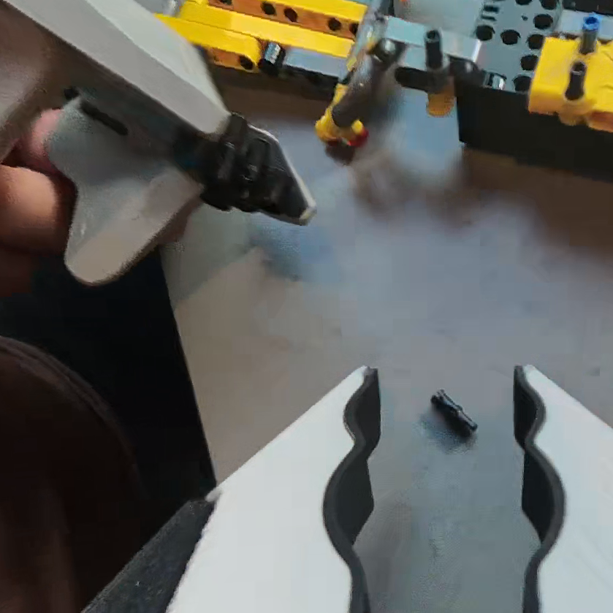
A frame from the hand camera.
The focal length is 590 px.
Depth to the spot at (138, 134), please.
A: 19 centimetres
B: 38 centimetres
C: 73 centimetres
Answer: A: 19 centimetres
Tell me if the spot at (586, 165) is nearer to the camera than 10 centimetres.
A: Yes
B: No
Answer: B: No
Find out if the spot at (278, 444) is farther than 7 centimetres from the camera
A: No
B: Yes
Answer: B: Yes
